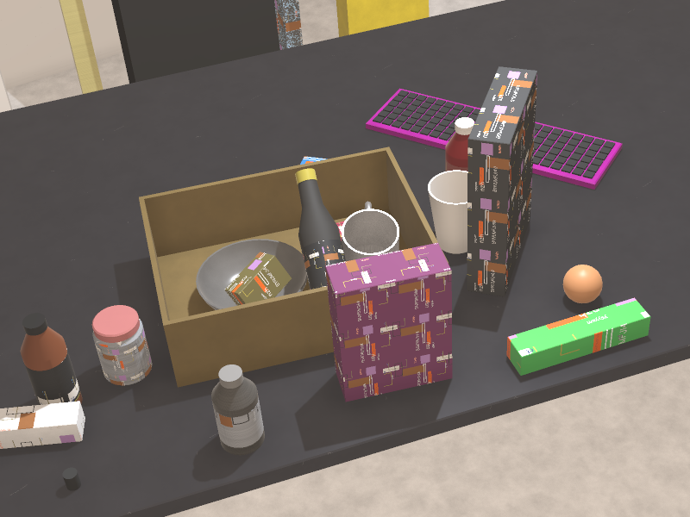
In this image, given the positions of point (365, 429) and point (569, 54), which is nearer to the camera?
point (365, 429)

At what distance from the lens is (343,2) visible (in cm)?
299.2

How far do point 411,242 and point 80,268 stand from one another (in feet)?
1.74

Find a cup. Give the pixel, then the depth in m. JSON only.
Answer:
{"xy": [448, 213], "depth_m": 1.712}

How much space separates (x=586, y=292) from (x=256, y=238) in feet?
1.76

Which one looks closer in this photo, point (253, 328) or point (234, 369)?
point (234, 369)

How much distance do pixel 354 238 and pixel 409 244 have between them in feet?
0.33

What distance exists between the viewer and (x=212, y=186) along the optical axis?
1754 millimetres

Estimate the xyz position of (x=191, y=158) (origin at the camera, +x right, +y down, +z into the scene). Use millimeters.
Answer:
(-273, -179, 2023)

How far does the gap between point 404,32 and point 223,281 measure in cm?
82.3

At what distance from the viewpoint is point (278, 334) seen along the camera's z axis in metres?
1.58

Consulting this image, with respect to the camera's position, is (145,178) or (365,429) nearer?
(365,429)

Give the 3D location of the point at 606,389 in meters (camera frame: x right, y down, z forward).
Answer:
(0.640, 0.322, 2.774)

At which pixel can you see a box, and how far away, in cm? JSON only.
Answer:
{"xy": [259, 280], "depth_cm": 161.0}

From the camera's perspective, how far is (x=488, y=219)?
63.22 inches

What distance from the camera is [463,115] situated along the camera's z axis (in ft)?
6.70

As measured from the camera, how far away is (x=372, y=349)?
4.917 feet

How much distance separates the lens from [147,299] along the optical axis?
1740mm

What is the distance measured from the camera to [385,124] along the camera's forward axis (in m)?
2.04
